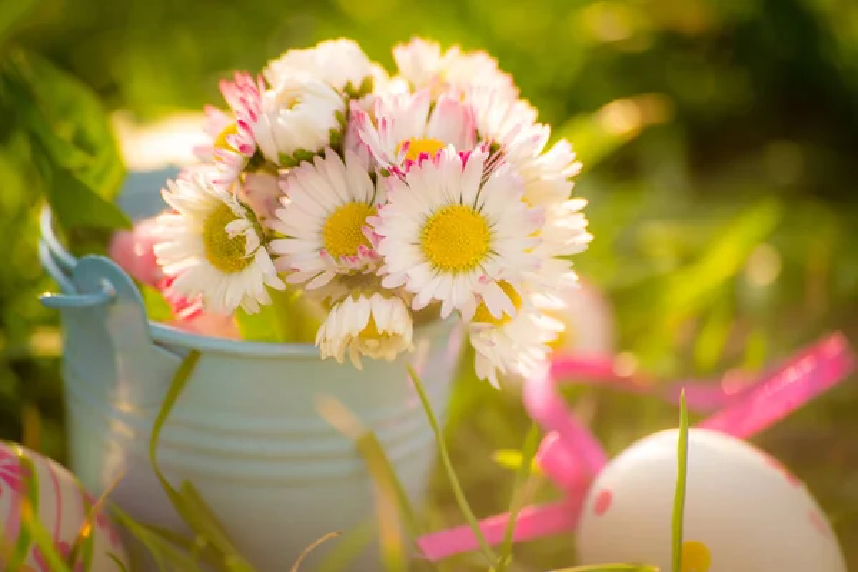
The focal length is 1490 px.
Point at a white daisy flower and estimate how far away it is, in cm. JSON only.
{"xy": [456, 233], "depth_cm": 19.6}
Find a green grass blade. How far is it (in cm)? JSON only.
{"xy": [452, 471], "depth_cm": 22.1}
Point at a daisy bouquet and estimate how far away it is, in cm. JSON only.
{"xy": [378, 206], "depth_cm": 19.9}
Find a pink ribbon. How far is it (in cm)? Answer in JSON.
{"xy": [589, 458], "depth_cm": 25.6}
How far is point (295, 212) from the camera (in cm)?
19.9
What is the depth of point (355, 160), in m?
0.200
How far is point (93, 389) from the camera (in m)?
0.230
